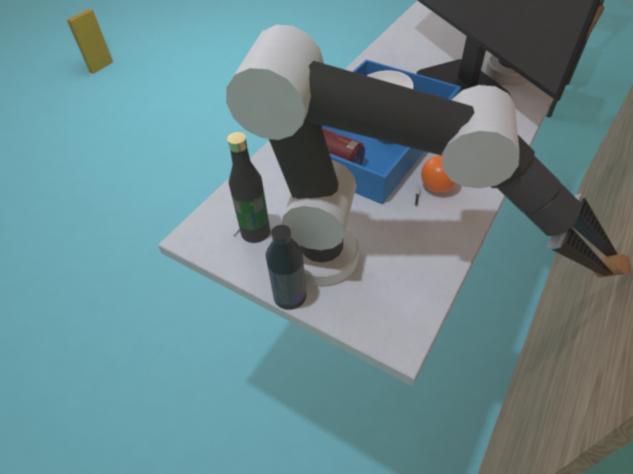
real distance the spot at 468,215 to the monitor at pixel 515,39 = 0.414 metres.
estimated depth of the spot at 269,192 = 0.999 metres.
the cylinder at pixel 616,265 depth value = 0.704 metres.
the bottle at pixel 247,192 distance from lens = 0.803 metres.
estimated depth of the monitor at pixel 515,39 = 1.009 metres.
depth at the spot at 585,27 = 0.844 metres.
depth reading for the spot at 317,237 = 0.747 metres.
